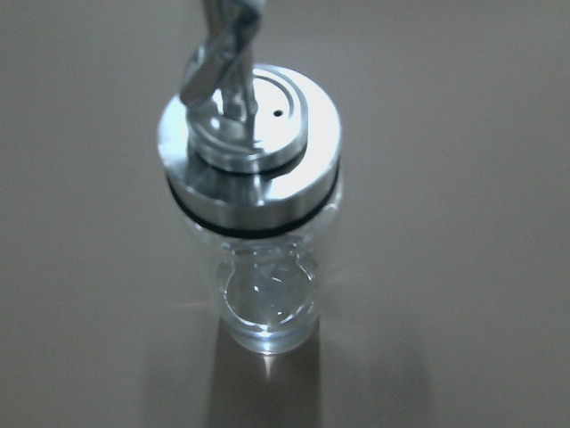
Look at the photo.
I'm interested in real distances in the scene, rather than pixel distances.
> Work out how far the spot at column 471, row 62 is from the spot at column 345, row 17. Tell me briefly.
My estimate is 0.123 m.
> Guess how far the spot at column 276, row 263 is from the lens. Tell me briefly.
0.136 m.
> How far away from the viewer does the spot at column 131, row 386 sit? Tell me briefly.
Roughly 0.232 m.
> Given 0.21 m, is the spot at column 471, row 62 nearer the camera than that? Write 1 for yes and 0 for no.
0
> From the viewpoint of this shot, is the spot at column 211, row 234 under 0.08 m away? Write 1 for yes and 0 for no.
0
